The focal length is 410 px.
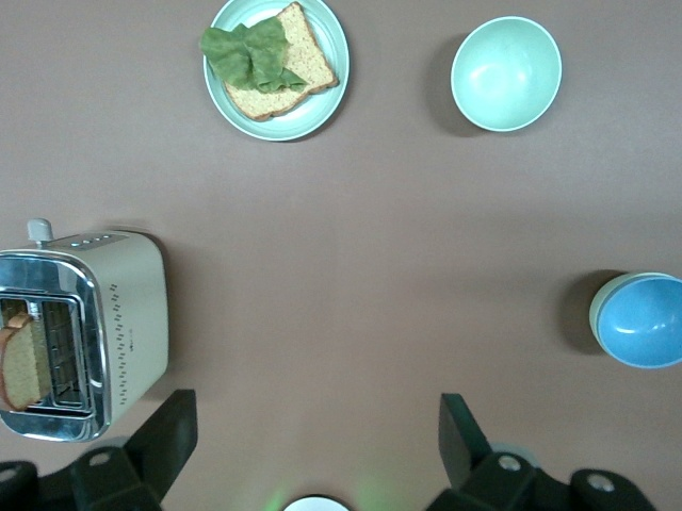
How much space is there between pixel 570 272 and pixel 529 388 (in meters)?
0.196

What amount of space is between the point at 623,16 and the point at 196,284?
712 mm

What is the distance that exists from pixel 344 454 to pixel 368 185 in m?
0.453

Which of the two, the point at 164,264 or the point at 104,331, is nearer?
the point at 104,331

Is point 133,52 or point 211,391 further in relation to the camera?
point 211,391

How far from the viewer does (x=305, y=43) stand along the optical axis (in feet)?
1.809

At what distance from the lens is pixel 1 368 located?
463 mm

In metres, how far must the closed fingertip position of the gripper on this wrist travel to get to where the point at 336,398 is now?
0.545

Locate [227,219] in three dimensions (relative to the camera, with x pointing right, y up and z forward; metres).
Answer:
(-0.179, 0.062, 0.632)

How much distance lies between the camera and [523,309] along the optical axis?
62.9 cm

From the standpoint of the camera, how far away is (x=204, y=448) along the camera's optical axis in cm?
72.1

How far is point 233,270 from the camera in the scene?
0.648 m

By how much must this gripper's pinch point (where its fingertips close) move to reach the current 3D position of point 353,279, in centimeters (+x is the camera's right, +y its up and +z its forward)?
(2.4, 3.2, 47.3)

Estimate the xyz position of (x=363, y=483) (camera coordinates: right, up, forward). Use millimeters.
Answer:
(34, -389, 712)

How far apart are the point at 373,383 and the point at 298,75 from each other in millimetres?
480

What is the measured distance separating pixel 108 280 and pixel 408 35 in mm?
508

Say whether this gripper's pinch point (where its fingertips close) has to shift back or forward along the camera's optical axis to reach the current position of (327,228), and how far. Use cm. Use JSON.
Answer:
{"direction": "forward", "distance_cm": 45.9}

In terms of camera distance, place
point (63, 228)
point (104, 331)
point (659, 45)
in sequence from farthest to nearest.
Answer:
1. point (63, 228)
2. point (659, 45)
3. point (104, 331)

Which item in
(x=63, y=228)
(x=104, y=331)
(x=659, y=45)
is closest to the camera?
(x=104, y=331)

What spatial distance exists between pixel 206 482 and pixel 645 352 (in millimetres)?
745

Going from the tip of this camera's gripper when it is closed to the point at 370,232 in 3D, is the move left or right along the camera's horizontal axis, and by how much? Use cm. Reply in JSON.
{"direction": "right", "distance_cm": 4.9}

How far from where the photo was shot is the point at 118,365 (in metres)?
0.535

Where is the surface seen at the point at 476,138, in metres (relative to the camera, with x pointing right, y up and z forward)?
(0.188, 0.172, 0.583)

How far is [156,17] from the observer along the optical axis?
578 millimetres

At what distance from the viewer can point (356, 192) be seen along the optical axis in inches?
24.00

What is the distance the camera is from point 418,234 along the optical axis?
616 mm
